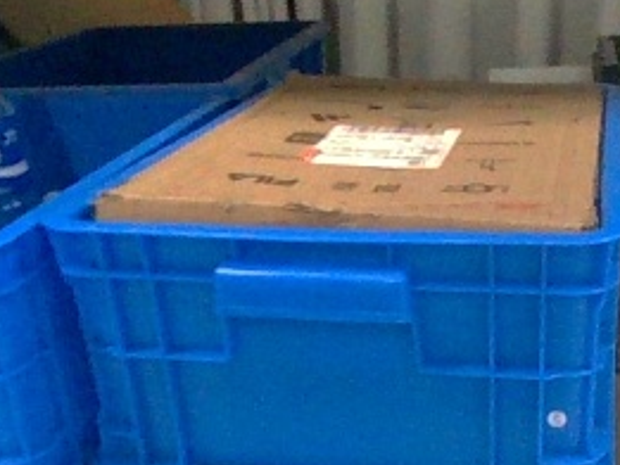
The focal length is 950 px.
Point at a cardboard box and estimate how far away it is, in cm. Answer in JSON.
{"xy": [329, 153], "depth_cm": 66.9}
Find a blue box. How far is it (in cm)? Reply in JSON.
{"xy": [355, 359], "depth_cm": 52.5}
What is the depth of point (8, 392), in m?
0.533
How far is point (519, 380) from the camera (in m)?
0.516
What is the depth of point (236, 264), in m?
0.503
